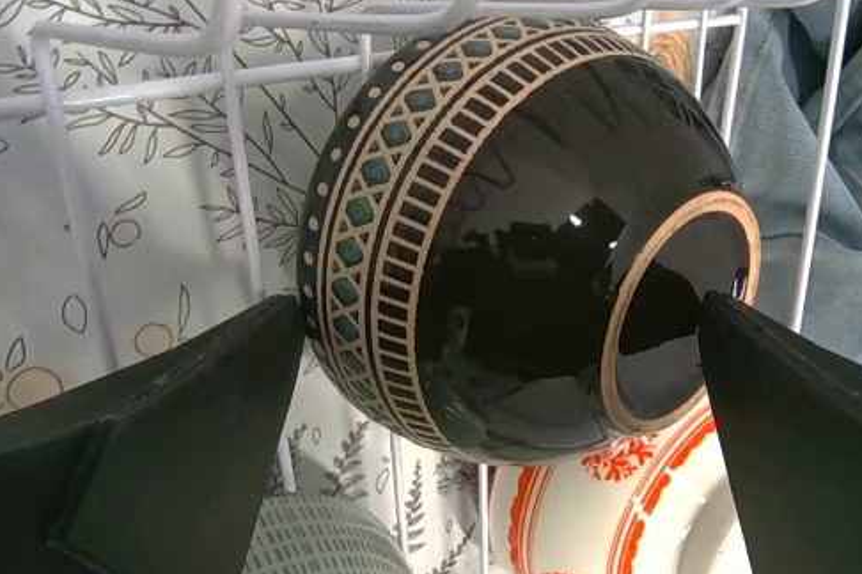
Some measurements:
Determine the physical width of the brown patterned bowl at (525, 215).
93 mm.
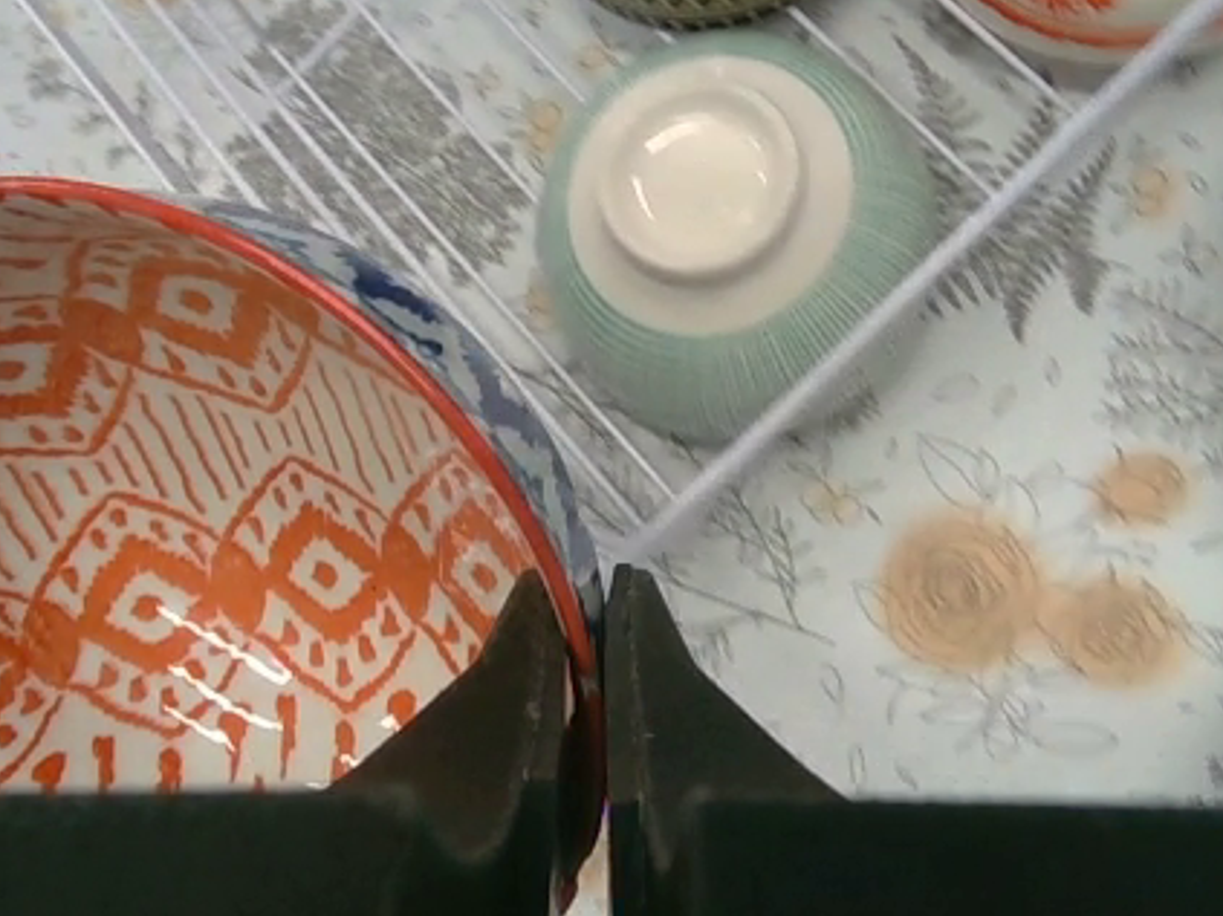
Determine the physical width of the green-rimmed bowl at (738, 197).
101 mm.
